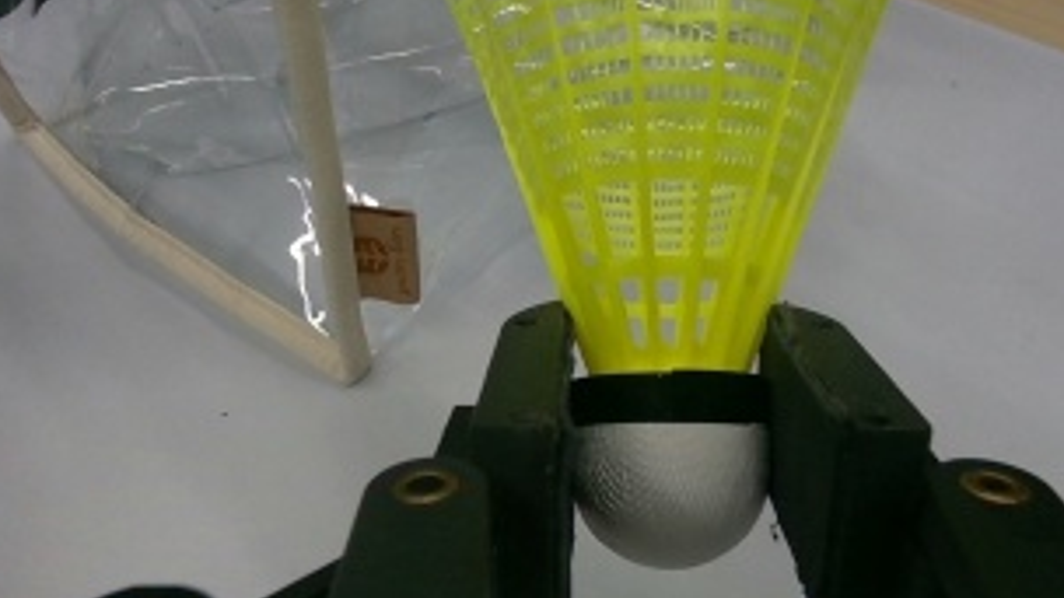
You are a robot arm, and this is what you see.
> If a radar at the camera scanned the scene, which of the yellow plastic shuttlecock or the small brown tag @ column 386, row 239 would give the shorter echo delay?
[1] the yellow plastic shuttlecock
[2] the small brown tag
[1]
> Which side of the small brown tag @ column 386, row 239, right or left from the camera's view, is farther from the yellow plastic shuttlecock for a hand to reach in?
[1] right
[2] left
[2]
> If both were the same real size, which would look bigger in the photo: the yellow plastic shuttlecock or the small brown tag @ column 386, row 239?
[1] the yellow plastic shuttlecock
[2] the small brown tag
[1]
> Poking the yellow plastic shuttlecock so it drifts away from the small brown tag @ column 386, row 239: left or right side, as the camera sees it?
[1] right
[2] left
[2]
